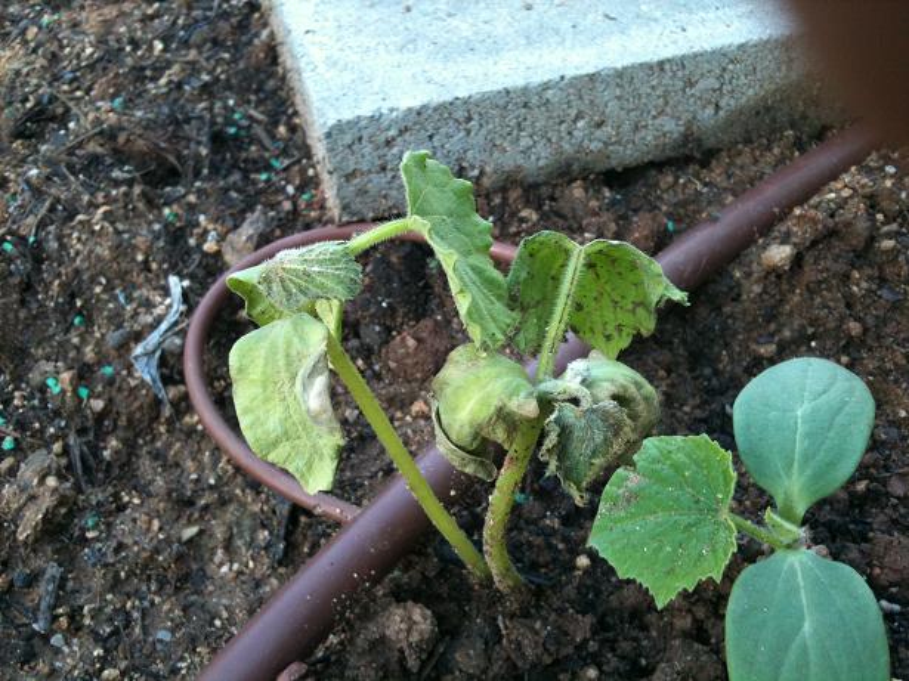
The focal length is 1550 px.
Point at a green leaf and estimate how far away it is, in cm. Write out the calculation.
Pixel: (458, 247)
Edge pixels: (419, 151), (500, 344)
Size in the image = √((500 - 419)² + (344 - 151)²) = 209 px
Physical size ≈ 5.2 cm
Depth = focal length × physical size / size in the image = 1550 × 5.2 / 209 = 38.6 cm
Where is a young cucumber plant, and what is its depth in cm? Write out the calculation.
Pixel: (472, 370)
Edge pixels: (232, 352), (654, 392)
Size in the image = √((654 - 232)² + (392 - 352)²) = 424 px
Physical size ≈ 10.3 cm
Depth = focal length × physical size / size in the image = 1550 × 10.3 / 424 = 37.7 cm
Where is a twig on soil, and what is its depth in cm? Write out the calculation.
Pixel: (48, 597)
Edge pixels: (40, 632), (55, 563)
Size in the image = √((55 - 40)² + (632 - 563)²) = 71 px
Physical size ≈ 2.4 cm
Depth = focal length × physical size / size in the image = 1550 × 2.4 / 71 = 52.4 cm
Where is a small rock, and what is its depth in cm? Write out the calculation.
Pixel: (244, 238)
Edge pixels: (225, 262), (263, 210)
Size in the image = √((263 - 225)² + (262 - 210)²) = 64 px
Physical size ≈ 2.5 cm
Depth = focal length × physical size / size in the image = 1550 × 2.5 / 64 = 60.5 cm
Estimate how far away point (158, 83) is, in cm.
68.6
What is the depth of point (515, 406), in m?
0.371
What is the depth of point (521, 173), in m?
0.617
